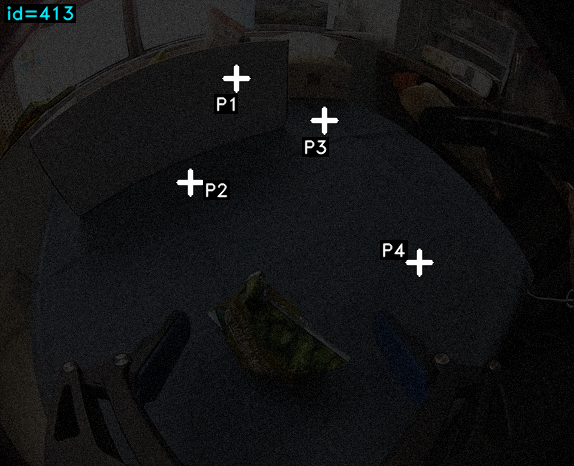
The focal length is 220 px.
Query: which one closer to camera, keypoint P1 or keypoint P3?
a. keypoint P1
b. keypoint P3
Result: a
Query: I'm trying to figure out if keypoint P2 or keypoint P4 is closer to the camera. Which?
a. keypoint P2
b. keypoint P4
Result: b
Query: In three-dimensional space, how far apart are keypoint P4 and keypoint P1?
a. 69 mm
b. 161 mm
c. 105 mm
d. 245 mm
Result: d
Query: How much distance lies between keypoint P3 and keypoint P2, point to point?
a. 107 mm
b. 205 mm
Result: b
